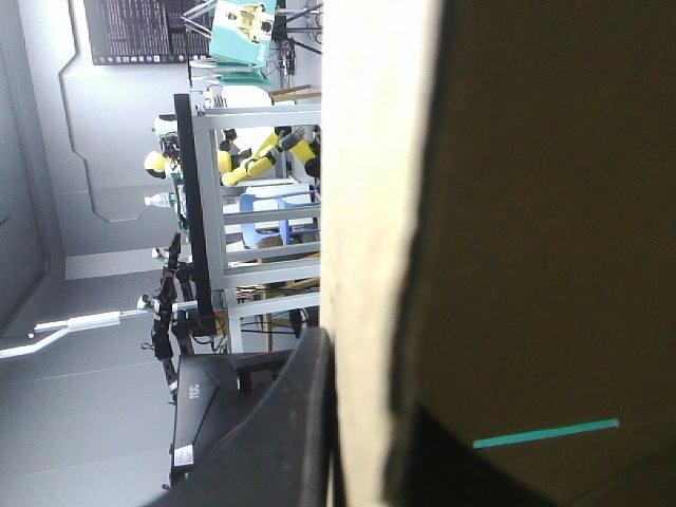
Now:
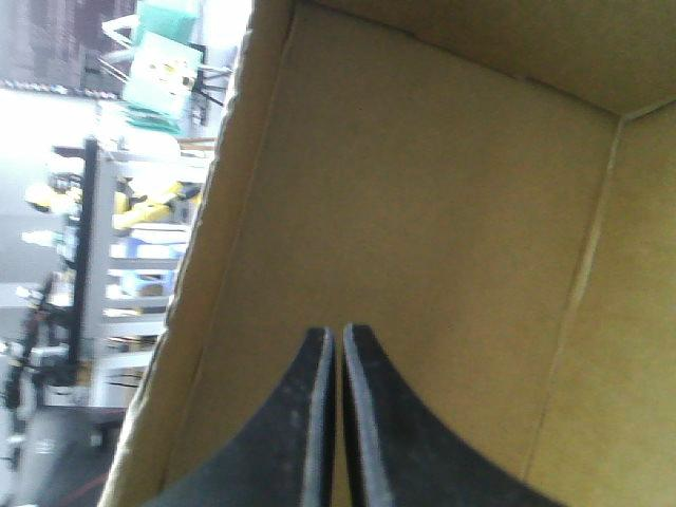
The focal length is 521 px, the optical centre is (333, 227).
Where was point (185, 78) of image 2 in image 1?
[264, 23]
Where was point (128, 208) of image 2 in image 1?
[232, 165]
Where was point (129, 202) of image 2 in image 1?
[231, 159]
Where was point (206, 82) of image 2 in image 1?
[287, 25]
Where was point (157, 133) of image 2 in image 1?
[248, 87]
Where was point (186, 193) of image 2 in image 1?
[284, 144]
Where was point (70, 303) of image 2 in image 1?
[193, 259]
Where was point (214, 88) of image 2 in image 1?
[296, 29]
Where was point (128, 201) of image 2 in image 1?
[230, 158]
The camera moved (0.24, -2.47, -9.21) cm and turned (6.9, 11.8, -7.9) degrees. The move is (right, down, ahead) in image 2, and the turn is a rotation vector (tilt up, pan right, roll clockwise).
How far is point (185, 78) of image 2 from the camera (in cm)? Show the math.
In image 1: (264, 23)
Lens distortion: small
Without the rotation = (264, 23) rotated by (-6.9, -11.8, 7.9) degrees = (181, 70)
Disparity in y = 70 − 78 = -8 px, too small to triangulate
Depth ≈ 307.4 cm
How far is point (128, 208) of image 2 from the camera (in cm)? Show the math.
In image 1: (232, 165)
Lens distortion: small
Without the rotation = (232, 165) rotated by (-6.9, -11.8, 7.9) degrees = (122, 205)
Disparity in x = 122 − 128 = -6 px, too small to triangulate
Depth ≈ 339.7 cm
